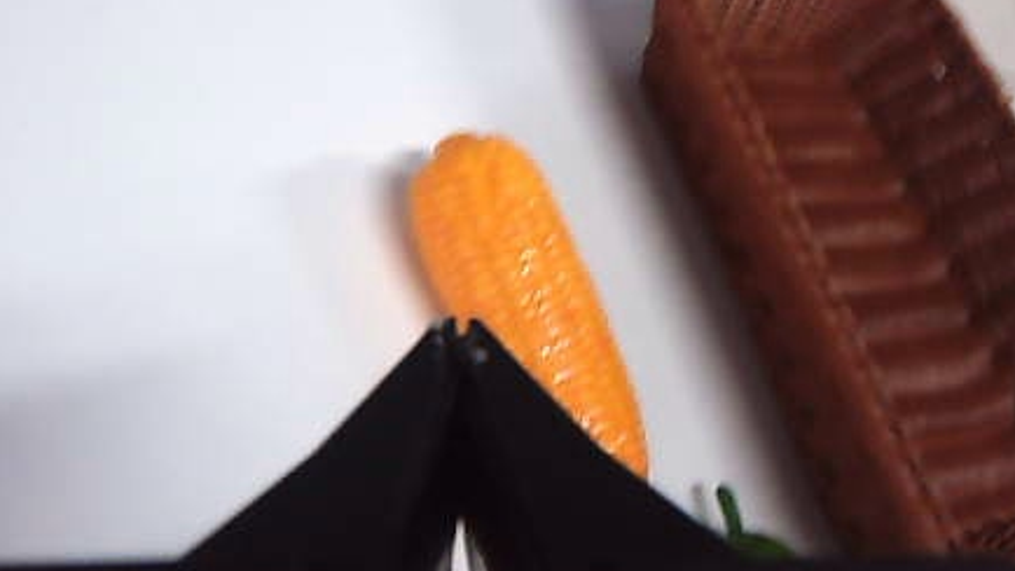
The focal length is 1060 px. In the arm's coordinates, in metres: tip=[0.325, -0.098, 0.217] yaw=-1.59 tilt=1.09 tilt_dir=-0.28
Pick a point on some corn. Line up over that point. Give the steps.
Corn: at (527, 289)
Spot straight below the gripper: below the picture
Offset right in the picture: about 0.094 m
Offset up in the picture: about 0.115 m
Picture right, in the arm's axes = (cos(yaw), sin(yaw)) = (cos(-1.59), sin(-1.59)) = (-0.019, -1.000)
Picture up, in the arm's axes = (-sin(yaw), cos(yaw)) = (1.000, -0.019)
Move = offset right * picture right + offset up * picture up = 0.094 * (-0.019, -1.000) + 0.115 * (1.000, -0.019) = (0.113, -0.096) m
Target = tip + move = (0.325, -0.098) + (0.113, -0.096) = (0.438, -0.194) m
Distance to move = sqrt(0.113^2 + (-0.096)^2) = 0.148 m
Lined up before the move (within 0.02 m)? 0.148 >= 0.02, so no
